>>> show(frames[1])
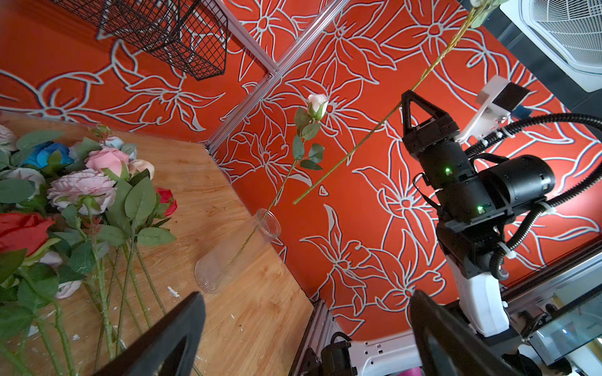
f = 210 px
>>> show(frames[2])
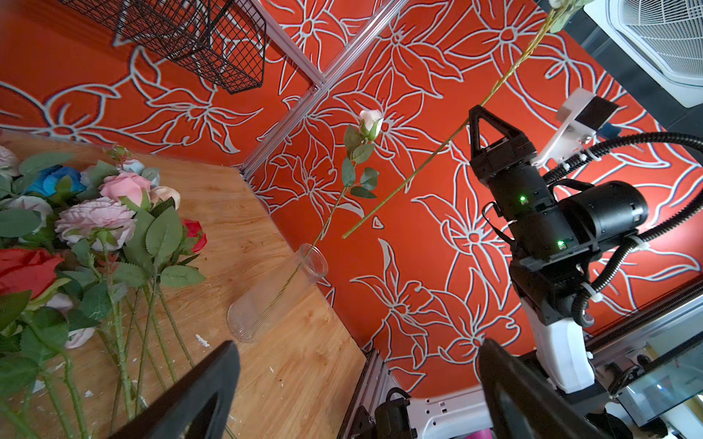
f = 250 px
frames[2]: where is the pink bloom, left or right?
left
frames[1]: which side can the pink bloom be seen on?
left
